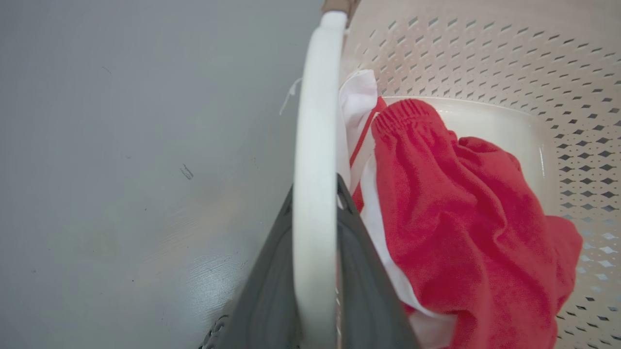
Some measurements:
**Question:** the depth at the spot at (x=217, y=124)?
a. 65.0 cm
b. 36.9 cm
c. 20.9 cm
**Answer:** b

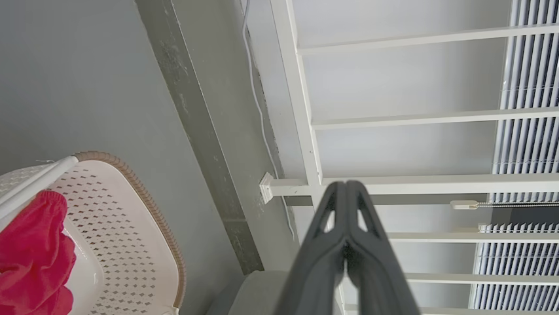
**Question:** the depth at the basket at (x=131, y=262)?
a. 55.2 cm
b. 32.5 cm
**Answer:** a

